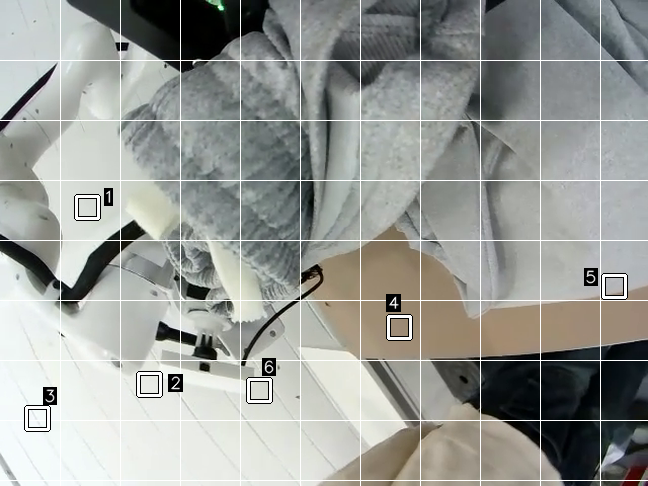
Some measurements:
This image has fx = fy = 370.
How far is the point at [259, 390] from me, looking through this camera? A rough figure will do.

5 ft

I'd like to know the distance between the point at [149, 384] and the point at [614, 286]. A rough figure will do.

6 ft

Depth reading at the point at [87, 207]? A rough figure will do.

5 ft

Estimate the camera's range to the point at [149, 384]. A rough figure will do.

5 ft

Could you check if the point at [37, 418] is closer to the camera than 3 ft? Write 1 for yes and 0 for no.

0

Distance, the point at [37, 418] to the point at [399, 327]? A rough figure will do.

6 ft

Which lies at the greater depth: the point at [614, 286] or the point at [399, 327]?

the point at [399, 327]

